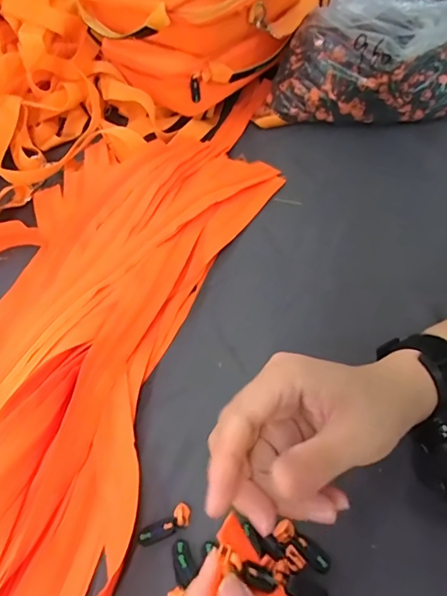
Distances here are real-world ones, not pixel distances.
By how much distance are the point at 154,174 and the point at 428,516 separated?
40.5cm

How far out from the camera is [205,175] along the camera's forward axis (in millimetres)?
525

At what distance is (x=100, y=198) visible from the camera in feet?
1.686

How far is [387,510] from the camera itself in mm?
313

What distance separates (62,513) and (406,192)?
1.389 ft

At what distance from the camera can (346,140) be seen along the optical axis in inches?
21.84

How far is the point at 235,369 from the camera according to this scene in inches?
15.63

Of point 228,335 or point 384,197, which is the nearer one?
point 228,335

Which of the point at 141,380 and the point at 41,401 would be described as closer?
the point at 41,401

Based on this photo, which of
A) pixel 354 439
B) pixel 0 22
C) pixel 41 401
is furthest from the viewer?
pixel 0 22

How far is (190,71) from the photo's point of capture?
52.9 cm

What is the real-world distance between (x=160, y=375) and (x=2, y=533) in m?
0.149

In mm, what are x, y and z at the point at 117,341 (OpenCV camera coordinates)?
(-87, 35, 397)

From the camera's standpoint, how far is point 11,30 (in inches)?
23.38

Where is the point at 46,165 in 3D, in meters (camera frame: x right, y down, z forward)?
(-0.212, -0.160, 0.568)

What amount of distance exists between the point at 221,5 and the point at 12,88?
0.295m

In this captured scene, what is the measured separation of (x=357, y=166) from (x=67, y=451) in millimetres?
403

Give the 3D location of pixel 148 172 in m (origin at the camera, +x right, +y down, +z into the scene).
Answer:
(-0.083, -0.140, 0.519)

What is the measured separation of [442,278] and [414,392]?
0.177 m

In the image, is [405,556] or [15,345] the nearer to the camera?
[405,556]

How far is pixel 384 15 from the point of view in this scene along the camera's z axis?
0.452m

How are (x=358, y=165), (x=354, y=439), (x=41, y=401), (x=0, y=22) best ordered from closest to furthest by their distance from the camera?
(x=354, y=439), (x=41, y=401), (x=358, y=165), (x=0, y=22)

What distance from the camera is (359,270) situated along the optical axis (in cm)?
44.0
